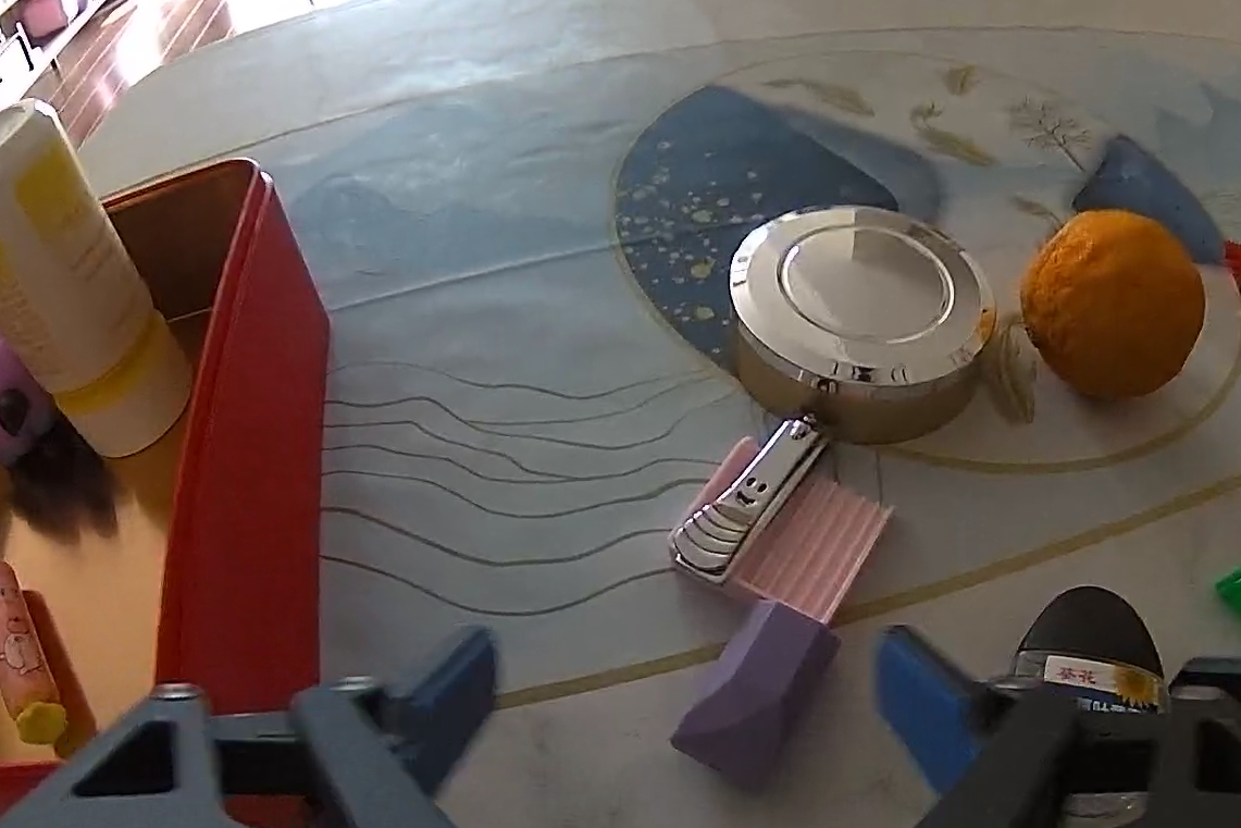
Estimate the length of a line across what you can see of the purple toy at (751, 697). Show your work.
True size ≈ 3.7 cm
Endpoints: (712, 768), (798, 613)
Size in pixels = sqrt((798 - 712)^2 + (768 - 613)^2) = 177 px
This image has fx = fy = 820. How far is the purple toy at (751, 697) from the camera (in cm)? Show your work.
Depth = focal length * true size / size in pixels = 820 * 3.7 / 177 = 17.1 cm
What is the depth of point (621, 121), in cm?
32.1
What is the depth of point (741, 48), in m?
0.36
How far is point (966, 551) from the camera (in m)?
0.20
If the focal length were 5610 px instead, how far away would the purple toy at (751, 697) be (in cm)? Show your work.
Depth = focal length * true size / size in pixels = 5610 * 3.7 / 177 = 117.3 cm
